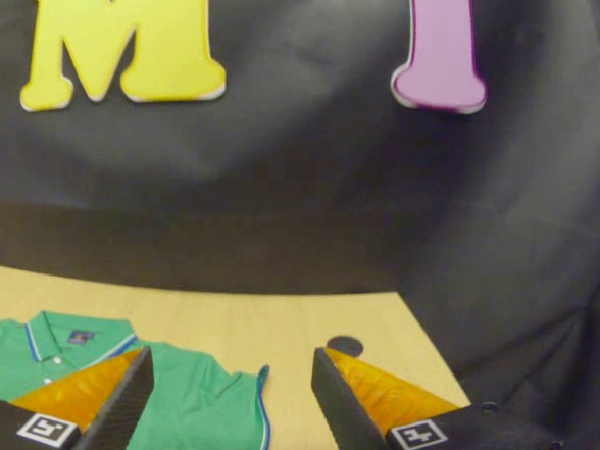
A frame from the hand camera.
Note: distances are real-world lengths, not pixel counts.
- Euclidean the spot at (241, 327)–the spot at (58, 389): 39.6 cm
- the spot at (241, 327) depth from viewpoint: 46.0 cm
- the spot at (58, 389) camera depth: 7.8 cm
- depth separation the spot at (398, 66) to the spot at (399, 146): 5.8 cm
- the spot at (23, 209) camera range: 40.2 cm
